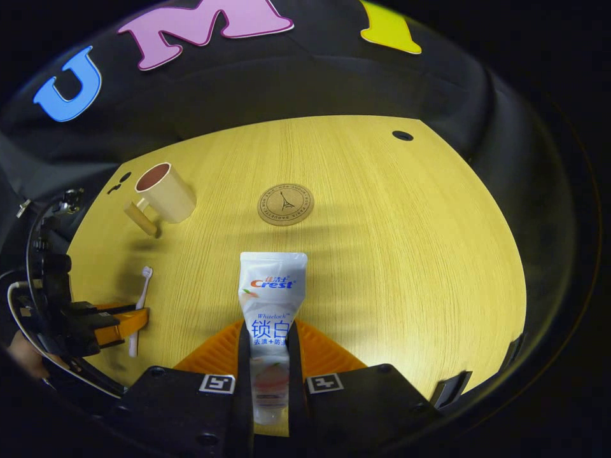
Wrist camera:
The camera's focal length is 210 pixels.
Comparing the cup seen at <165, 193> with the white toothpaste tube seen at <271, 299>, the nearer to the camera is the white toothpaste tube.
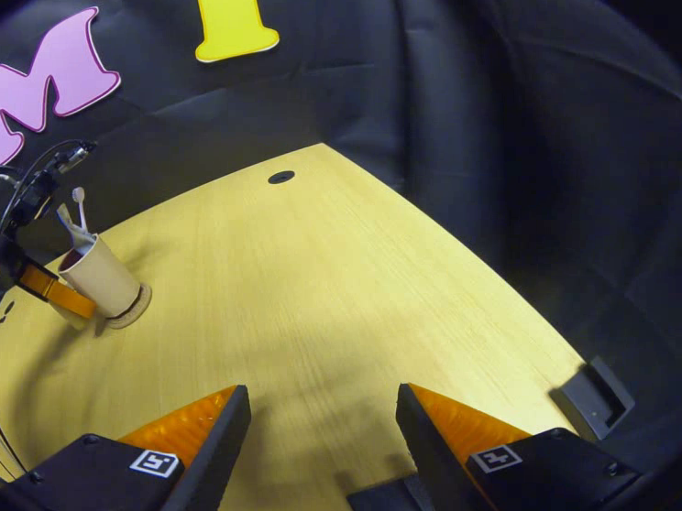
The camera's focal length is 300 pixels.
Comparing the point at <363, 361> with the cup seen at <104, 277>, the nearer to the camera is the point at <363, 361>.
